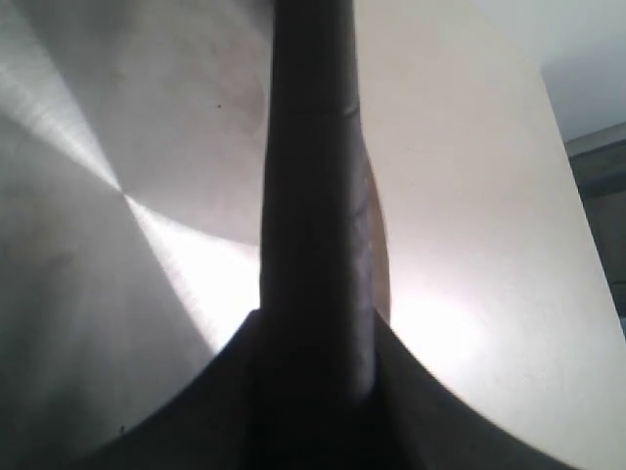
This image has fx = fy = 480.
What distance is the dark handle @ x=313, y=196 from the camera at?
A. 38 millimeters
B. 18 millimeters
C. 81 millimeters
C
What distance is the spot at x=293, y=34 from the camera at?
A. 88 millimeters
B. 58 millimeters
A
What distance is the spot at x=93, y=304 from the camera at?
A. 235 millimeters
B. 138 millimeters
B
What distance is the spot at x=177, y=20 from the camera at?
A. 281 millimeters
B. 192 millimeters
B
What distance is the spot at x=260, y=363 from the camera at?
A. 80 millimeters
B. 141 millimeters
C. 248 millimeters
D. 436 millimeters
A
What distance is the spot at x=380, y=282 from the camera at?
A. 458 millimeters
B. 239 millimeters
B
